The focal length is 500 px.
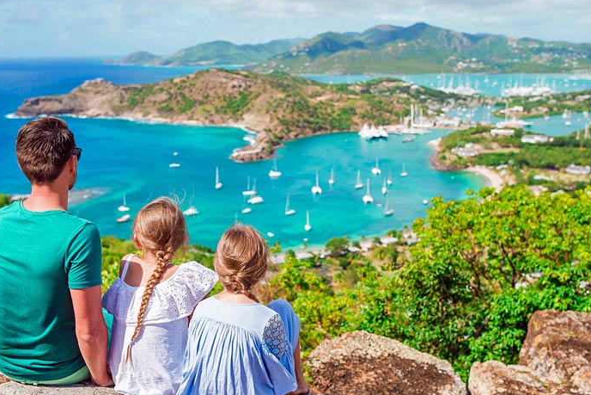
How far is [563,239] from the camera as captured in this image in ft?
25.6

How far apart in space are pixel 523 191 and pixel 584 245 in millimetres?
2189

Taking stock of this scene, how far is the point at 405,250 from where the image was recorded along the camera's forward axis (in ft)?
107

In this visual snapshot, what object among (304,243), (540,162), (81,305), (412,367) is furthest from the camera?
(540,162)

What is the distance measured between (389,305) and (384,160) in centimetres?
5570

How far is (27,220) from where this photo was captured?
2.33 m

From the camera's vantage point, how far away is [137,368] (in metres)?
2.52

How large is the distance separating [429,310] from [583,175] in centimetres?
5256

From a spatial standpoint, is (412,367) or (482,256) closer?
(412,367)

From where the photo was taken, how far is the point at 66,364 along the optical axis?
99.0 inches

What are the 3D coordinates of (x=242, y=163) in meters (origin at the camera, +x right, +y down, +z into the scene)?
(-6.42, -4.06, 60.39)

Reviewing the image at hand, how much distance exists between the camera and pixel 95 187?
48.9 metres

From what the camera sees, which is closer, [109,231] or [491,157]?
[109,231]

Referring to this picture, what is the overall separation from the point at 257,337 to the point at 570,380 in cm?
335

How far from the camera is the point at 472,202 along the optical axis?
9159 mm

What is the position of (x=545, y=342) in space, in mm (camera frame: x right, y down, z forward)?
(2512, 1454, 5077)

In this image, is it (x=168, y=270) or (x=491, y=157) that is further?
(x=491, y=157)

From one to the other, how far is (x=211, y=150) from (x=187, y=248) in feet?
215

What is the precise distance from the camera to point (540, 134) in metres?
69.1

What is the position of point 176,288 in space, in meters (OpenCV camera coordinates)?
(-0.60, 0.46, 2.48)

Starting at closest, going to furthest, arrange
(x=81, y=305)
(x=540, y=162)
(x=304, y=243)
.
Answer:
(x=81, y=305) → (x=304, y=243) → (x=540, y=162)

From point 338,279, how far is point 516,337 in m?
19.9

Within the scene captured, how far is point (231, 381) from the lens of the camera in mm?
2342
